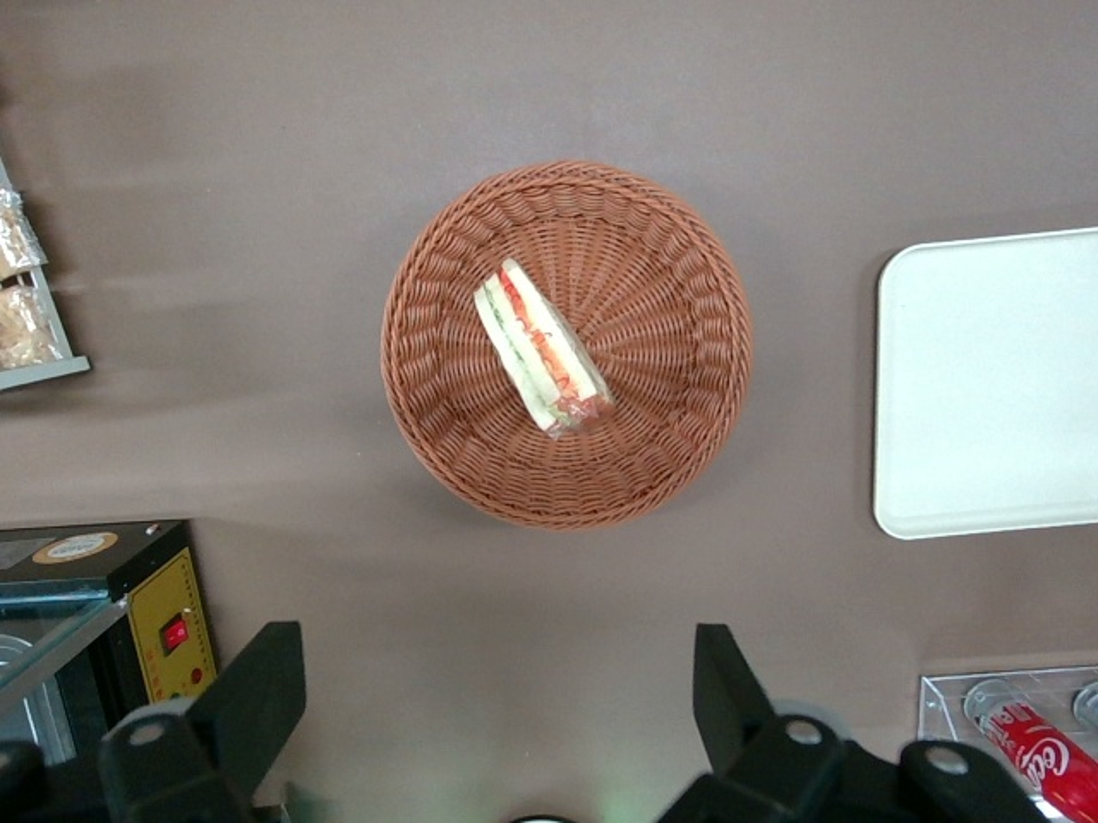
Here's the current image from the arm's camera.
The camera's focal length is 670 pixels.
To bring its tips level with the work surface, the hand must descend 435 millimetres.
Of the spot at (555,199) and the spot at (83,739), the spot at (555,199) is lower.
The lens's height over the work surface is 581 millimetres.
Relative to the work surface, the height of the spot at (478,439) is 16 millimetres.
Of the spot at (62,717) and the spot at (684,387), the spot at (684,387) is lower.
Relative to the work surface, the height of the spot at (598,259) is 17 millimetres.
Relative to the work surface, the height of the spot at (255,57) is 0 millimetres.
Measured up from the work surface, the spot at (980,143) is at 0 millimetres.
